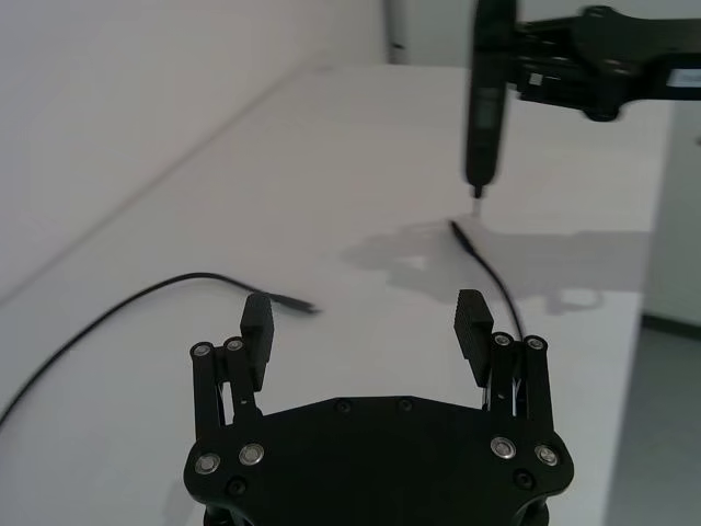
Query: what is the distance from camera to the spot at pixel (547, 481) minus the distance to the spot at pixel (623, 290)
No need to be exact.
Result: Approx. -23 centimetres.
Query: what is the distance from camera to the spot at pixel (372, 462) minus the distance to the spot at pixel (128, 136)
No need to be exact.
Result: Approx. -41 centimetres.
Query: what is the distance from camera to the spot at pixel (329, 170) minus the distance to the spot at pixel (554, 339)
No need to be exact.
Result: Approx. 22 centimetres.
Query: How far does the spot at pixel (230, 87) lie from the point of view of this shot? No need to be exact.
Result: Approx. 64 centimetres.
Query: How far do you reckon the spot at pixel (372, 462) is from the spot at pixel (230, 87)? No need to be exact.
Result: Approx. 65 centimetres.
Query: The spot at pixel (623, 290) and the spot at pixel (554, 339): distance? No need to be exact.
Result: Approx. 7 centimetres.
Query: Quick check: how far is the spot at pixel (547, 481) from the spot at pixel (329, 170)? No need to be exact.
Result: Approx. 46 centimetres.
